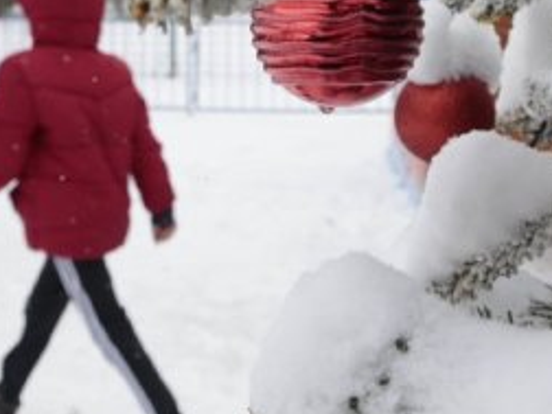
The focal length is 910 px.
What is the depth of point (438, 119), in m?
1.40
